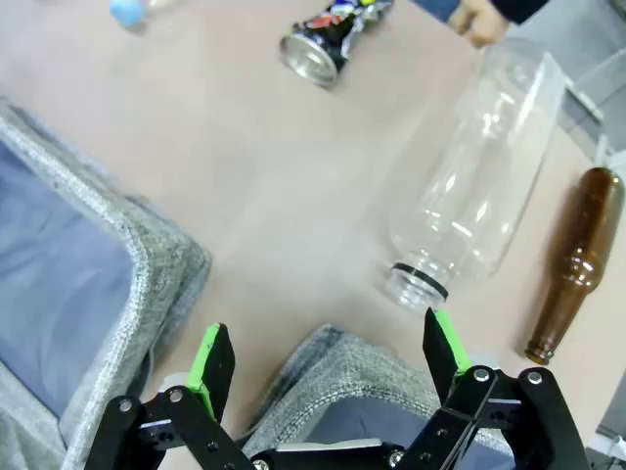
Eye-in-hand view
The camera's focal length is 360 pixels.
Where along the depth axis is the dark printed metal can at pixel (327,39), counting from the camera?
0.227 m
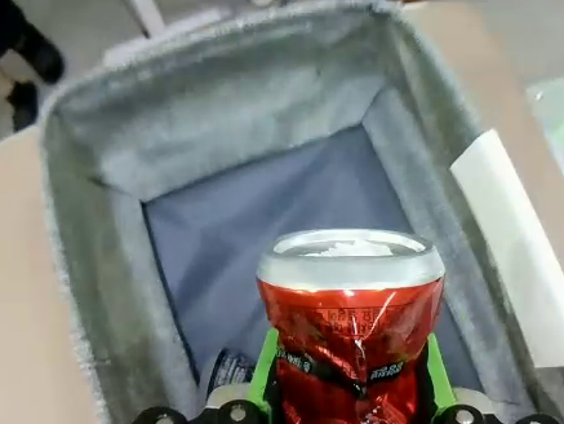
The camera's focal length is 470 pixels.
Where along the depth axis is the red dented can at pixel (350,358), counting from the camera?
0.109 m
